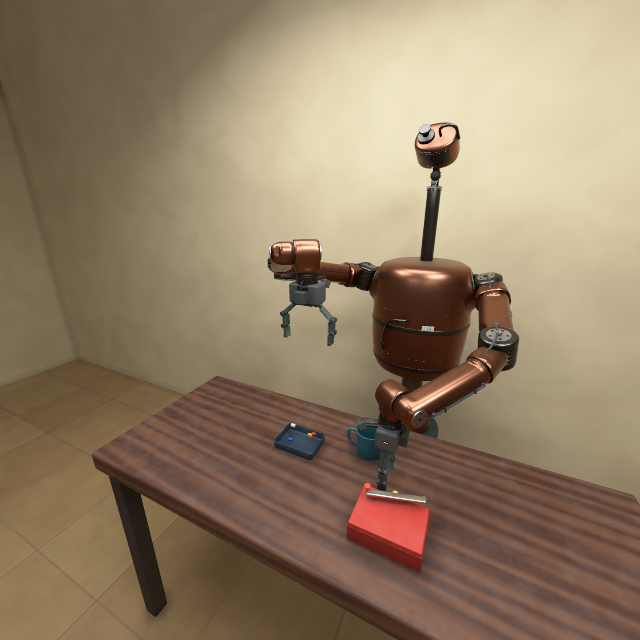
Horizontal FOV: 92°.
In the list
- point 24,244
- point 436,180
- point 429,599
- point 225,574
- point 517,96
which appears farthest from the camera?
point 24,244

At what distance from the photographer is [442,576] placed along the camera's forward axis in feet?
2.292

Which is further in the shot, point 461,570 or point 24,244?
point 24,244

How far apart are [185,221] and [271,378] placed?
132.7 cm

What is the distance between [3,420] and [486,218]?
12.426 ft

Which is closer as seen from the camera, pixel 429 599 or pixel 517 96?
pixel 429 599

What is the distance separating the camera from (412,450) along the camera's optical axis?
3.505 feet

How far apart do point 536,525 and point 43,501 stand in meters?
2.492

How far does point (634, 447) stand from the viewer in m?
1.470

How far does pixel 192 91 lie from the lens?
6.361 feet

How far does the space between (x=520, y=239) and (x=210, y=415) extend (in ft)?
5.139

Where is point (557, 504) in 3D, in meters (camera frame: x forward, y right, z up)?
(0.872, 0.668, -0.519)

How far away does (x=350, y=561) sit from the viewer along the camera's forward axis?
0.728 m

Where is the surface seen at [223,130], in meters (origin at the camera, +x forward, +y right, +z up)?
(1.925, -0.599, 1.176)

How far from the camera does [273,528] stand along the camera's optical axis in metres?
0.804

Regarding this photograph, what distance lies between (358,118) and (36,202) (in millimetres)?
3339

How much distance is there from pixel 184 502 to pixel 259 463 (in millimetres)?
234

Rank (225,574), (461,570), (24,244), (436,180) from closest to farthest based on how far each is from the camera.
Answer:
(461,570) < (436,180) < (225,574) < (24,244)

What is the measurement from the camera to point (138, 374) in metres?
3.167

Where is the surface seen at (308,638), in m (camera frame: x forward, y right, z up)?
(1.251, -0.046, -1.285)

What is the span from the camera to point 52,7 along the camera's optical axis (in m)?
2.233

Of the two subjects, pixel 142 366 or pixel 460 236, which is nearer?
pixel 460 236

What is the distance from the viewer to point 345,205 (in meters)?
1.731
